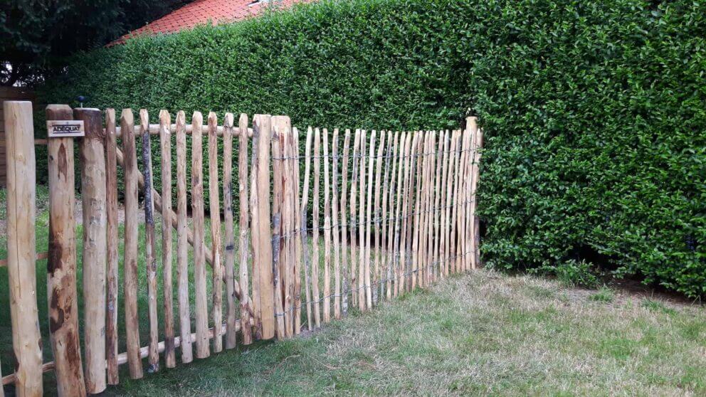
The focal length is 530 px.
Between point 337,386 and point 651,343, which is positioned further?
point 651,343

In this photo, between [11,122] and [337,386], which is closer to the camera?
[11,122]

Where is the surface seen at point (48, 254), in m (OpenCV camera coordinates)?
(-1.58, 0.29, 2.72)

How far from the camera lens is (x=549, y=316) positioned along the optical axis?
4699mm

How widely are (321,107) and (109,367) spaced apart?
4992mm

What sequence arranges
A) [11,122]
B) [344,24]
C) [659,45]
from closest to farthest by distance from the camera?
[11,122] → [659,45] → [344,24]

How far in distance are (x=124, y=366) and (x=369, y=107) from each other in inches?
169

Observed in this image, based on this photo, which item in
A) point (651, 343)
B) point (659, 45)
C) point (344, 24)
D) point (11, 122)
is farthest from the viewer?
point (344, 24)

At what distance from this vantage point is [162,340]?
14.2 feet

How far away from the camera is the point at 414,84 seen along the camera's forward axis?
6.34 metres

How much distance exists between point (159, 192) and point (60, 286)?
7305mm

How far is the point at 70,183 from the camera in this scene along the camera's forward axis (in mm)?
2748

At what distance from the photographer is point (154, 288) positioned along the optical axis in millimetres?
3199

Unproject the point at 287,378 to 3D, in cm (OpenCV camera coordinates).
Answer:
(-44, 122, 358)

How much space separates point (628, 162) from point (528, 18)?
1.83 m

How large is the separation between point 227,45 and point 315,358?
621 centimetres

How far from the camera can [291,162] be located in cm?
418

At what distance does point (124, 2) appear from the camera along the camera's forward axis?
14.4m

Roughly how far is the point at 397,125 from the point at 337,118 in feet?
3.30

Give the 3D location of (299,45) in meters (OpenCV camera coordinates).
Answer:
(-0.76, -2.16, 7.44)

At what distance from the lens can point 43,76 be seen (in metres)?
13.1

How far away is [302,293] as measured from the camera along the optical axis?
5191 millimetres

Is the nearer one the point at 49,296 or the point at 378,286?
the point at 49,296
